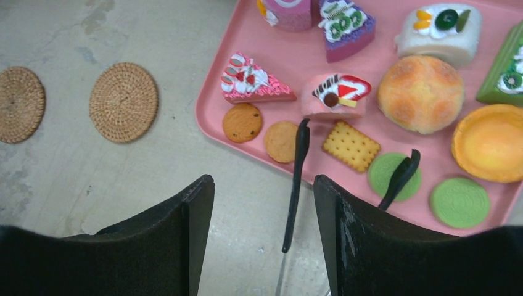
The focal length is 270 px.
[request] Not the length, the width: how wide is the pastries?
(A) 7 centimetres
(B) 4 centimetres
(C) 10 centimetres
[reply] A
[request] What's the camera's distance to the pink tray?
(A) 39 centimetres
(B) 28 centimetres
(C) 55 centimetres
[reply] B
